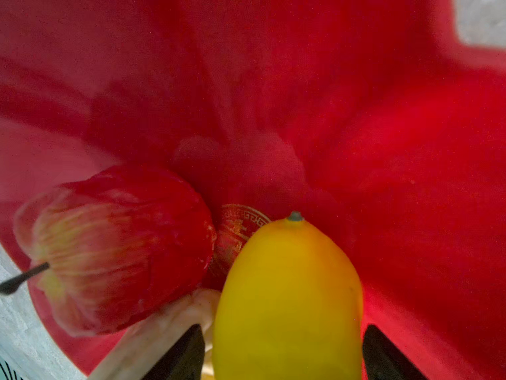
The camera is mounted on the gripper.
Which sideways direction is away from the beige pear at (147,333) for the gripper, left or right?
right
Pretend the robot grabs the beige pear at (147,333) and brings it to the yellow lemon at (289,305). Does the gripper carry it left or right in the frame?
right
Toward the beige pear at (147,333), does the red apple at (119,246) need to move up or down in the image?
down
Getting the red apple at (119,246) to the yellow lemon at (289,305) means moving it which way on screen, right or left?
right
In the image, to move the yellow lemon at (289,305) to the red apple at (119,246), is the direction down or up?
up
